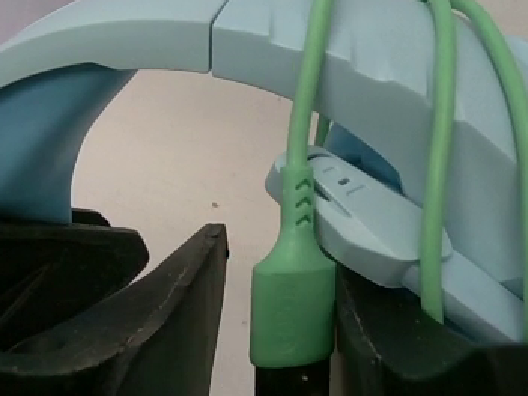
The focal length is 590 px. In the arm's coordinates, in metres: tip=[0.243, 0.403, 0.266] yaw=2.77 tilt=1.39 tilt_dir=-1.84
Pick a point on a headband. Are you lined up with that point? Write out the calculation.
Headband: pixel (130, 32)
Where the gripper would land if it went straight down: (487, 377)
Error right in the picture ≈ 0.008 m (measured in the arm's xy plane; from this camera angle, the point appears left of the landing spot)
Error up in the picture ≈ 0.016 m
Picture right, in the arm's axes = (cos(yaw), sin(yaw)) = (cos(2.77), sin(2.77)) = (-0.932, 0.363)
Picture up, in the arm's axes = (-sin(yaw), cos(yaw)) = (-0.363, -0.932)
Move = error right × picture right + error up × picture up = 0.008 × (-0.932, 0.363) + 0.016 × (-0.363, -0.932) = (-0.013, -0.012) m
Target = tip + move = (0.243, 0.403) + (-0.013, -0.012) = (0.230, 0.391) m
Length of the move = √((-0.013)² + (-0.012)²) = 0.018 m
Lined up (within 0.02 m)? 0.018 < 0.02, so yes
